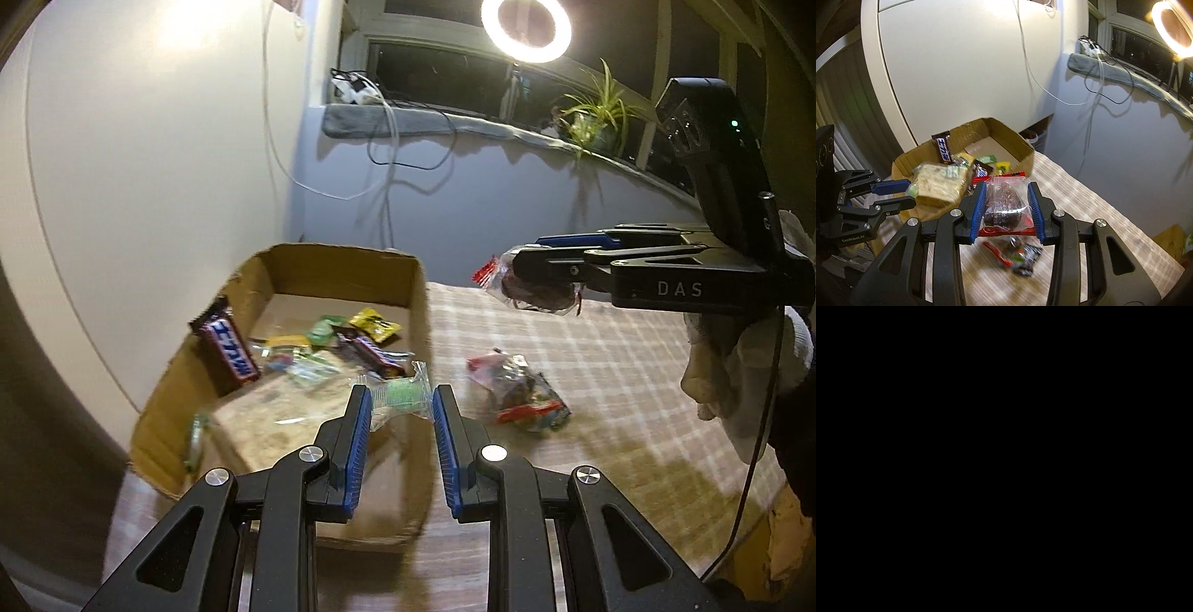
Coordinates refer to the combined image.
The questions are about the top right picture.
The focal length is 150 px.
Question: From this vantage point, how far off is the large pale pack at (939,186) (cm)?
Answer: 23 centimeters

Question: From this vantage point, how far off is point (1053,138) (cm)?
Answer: 80 centimeters

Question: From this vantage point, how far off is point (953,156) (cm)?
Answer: 33 centimeters

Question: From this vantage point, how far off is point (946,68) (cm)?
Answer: 29 centimeters

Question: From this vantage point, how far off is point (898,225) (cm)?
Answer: 20 centimeters

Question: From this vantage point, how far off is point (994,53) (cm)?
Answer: 34 centimeters

